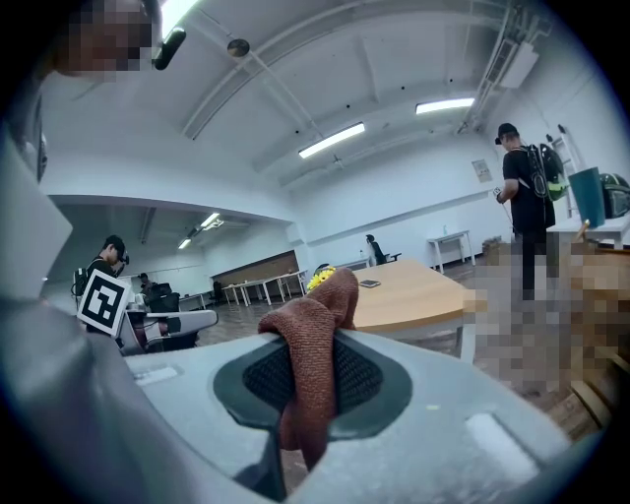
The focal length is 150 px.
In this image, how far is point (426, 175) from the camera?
273.1 cm

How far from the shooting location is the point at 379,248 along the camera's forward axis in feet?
9.406

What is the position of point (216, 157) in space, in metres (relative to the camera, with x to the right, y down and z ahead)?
(-1.818, -1.740, 2.106)

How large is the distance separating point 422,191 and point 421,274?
10.342ft

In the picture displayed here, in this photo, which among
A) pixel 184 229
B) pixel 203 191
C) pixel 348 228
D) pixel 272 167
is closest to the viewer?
pixel 203 191

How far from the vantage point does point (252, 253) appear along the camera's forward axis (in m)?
5.078

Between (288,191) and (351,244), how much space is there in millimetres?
2363

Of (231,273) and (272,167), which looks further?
(231,273)

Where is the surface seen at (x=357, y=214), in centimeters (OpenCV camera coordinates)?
(101.5, -96.8, 354.0)

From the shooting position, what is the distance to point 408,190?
297.4 centimetres

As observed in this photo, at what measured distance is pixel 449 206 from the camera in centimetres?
264.2

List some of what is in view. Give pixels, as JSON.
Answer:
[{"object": "cloth", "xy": [312, 355]}, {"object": "plant", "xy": [317, 281]}]

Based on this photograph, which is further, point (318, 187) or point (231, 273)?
point (231, 273)

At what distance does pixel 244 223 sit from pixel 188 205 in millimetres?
3209

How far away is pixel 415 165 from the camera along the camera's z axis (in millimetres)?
2794

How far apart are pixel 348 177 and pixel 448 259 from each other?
3.101 m

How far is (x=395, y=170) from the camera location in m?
3.016

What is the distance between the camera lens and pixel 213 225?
4.022 m
